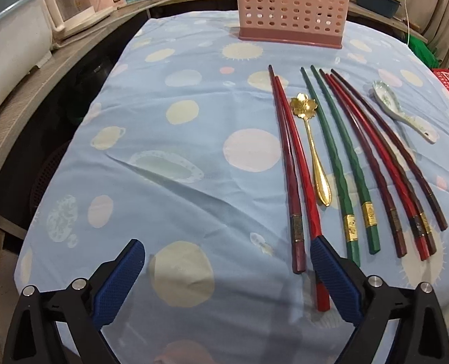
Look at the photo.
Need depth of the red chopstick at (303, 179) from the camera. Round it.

0.15 metres

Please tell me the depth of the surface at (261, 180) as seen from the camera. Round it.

0.16 metres

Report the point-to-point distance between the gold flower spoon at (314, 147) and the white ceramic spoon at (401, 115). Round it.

0.14 metres

